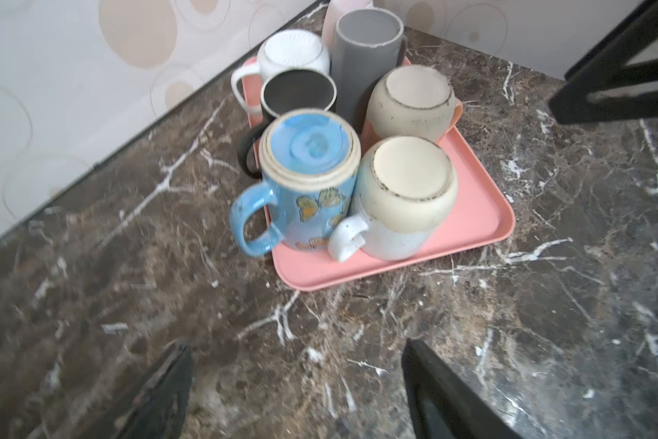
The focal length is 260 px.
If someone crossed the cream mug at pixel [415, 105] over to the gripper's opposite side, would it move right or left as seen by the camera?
Left.

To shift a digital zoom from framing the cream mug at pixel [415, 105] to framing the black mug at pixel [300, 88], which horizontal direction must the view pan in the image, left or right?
Left.

